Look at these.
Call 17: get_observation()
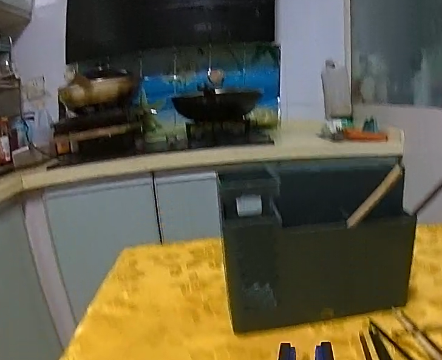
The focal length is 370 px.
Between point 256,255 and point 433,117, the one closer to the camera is point 256,255.
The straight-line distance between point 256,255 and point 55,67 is 155 centimeters.
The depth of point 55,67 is 154 centimeters.
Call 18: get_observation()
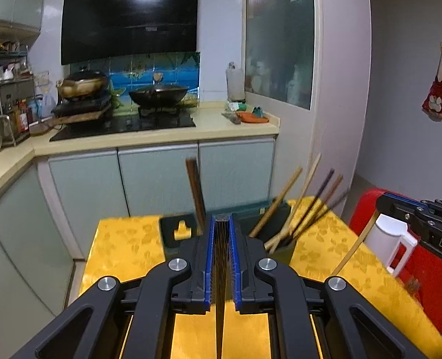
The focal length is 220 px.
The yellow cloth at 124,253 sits 46 centimeters from the camera.
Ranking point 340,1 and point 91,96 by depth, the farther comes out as point 91,96.
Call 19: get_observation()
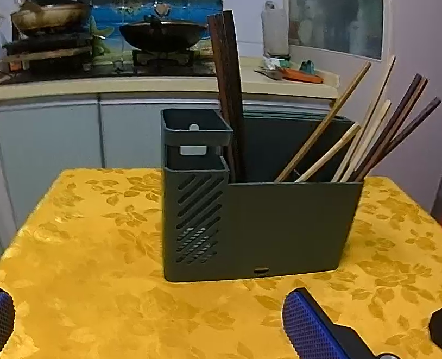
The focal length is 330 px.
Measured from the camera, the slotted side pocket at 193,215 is 31 centimeters away.
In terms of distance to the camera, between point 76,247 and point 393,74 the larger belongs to point 393,74.
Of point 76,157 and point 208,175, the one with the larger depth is point 76,157.
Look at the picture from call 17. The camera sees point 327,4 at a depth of 152 centimeters.
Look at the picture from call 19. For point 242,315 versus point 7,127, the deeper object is point 7,127.
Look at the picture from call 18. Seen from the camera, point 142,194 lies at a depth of 102 centimeters.
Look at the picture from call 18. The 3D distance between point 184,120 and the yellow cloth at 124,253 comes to 81 centimeters.
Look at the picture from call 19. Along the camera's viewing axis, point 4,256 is 33 centimeters out.
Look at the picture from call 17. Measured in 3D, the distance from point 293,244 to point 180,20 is 129 centimeters.
